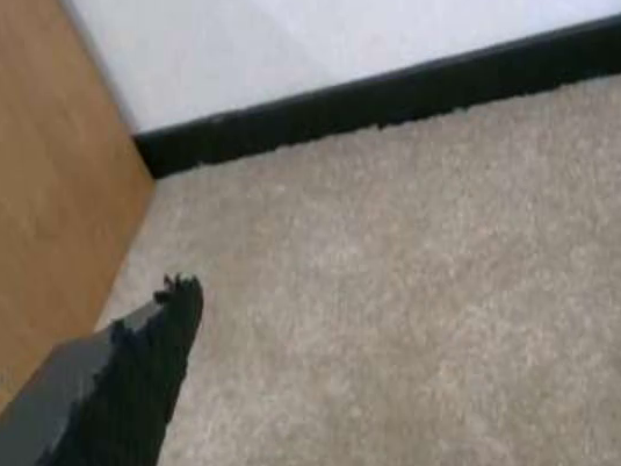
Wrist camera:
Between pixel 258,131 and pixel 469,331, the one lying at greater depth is pixel 258,131.
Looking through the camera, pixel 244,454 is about 0.485 m away.
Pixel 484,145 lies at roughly 0.592 m from the camera.
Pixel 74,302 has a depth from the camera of 0.653 m.
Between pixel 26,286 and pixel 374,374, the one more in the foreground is pixel 374,374.
